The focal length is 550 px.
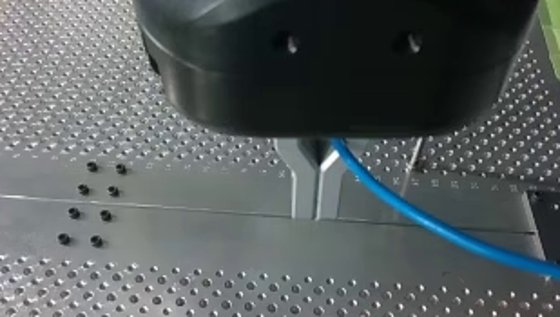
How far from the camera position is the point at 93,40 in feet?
2.362

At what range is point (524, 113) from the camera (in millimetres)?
649

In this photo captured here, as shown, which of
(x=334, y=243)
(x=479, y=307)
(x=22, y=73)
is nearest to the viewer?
(x=479, y=307)

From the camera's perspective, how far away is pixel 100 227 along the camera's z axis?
1.715 ft

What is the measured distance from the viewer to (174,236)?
1.700ft

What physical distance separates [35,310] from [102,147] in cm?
19.1

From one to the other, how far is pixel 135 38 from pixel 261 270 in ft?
1.263

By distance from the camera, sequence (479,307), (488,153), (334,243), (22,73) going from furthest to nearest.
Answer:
(22,73) → (488,153) → (334,243) → (479,307)

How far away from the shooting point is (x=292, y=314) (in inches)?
18.42

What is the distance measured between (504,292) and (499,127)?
0.711 feet

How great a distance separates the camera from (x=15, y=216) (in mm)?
528

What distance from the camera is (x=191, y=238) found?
0.518 meters

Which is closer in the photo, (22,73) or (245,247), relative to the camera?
(245,247)

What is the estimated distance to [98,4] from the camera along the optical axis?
0.776 meters

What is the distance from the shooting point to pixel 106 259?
1.637ft

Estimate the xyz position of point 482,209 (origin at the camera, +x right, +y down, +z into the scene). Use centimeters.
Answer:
(20.3, 5.1, 55.2)

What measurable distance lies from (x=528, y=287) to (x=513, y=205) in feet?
0.308

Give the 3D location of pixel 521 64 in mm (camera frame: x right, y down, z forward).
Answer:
(307, -120, 711)

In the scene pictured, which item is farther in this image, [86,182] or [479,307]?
[86,182]

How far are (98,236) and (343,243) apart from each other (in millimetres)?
229

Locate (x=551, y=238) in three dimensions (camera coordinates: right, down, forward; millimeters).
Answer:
(259, 76, 526)

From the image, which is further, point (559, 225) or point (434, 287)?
point (559, 225)

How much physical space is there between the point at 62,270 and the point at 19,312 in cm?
4.8
